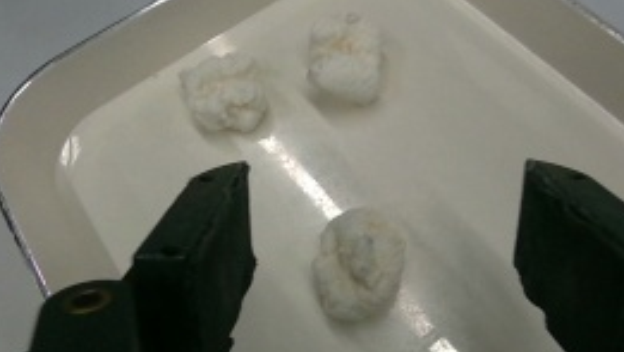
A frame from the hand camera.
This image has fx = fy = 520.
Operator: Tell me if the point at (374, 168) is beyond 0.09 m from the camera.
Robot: Yes
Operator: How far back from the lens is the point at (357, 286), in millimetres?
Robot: 113
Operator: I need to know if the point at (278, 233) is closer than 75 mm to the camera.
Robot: No
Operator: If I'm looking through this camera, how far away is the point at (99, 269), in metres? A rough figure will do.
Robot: 0.14
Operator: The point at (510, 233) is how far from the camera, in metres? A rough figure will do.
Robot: 0.13
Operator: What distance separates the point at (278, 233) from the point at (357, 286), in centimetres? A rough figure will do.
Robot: 3
